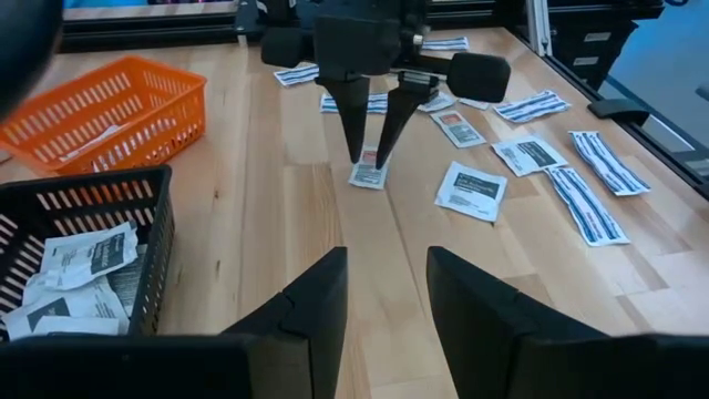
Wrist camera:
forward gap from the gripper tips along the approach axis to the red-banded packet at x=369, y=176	22.4 cm
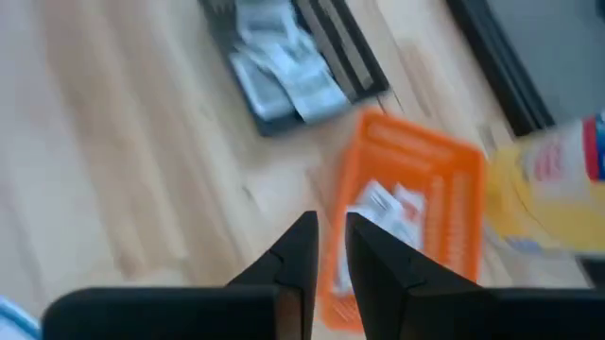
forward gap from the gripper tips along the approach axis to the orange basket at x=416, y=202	15.2 cm
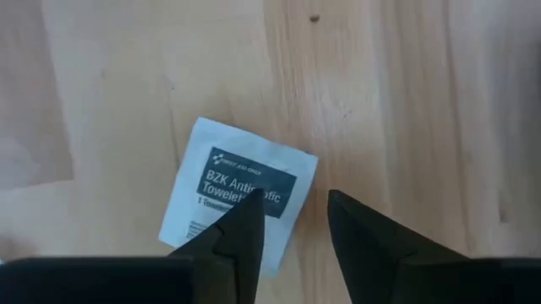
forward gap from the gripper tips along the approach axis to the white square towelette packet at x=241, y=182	0.6 cm
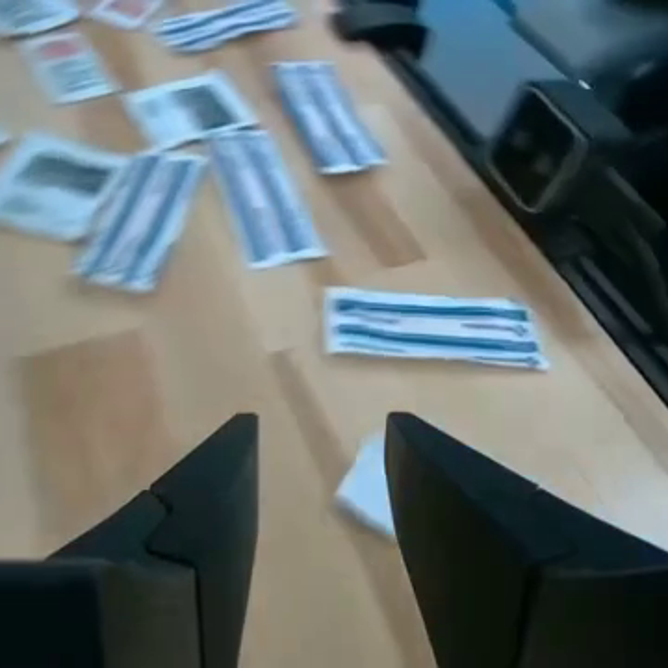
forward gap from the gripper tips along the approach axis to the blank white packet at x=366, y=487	7.7 cm
